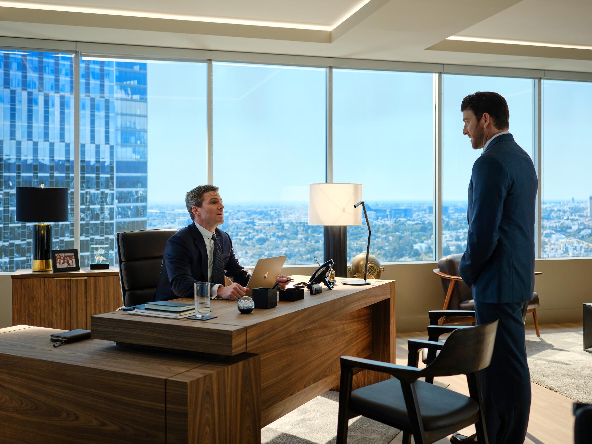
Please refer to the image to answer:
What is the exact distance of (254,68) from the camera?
5315 millimetres

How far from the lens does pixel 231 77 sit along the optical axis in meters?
5.25

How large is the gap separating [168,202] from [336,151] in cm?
188

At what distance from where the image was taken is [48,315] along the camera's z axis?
4.11 metres

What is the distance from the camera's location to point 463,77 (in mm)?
5805

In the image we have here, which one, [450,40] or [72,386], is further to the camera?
[450,40]

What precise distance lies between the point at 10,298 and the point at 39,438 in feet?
10.2

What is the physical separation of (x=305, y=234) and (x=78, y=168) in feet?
7.94

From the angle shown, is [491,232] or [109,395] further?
[491,232]

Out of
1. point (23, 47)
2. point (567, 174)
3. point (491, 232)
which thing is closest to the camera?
point (491, 232)

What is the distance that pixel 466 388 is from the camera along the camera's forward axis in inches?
146

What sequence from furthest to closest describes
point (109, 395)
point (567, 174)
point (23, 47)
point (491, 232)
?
point (567, 174), point (23, 47), point (491, 232), point (109, 395)

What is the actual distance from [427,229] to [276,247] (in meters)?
1.78

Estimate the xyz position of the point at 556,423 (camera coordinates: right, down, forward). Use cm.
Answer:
(161, 125, 311)

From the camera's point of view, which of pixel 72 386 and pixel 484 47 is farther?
pixel 484 47

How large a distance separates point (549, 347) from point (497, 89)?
2.98m

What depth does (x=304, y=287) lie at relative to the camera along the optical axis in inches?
118

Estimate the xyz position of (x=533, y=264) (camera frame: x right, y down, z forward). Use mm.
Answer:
(1158, 208, 2452)

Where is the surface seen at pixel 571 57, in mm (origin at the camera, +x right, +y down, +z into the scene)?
(2988, -1787, 5454)

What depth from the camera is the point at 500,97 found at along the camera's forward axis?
248 cm

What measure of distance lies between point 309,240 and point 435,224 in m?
1.49

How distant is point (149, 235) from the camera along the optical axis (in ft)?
10.6

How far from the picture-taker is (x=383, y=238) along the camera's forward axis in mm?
5696
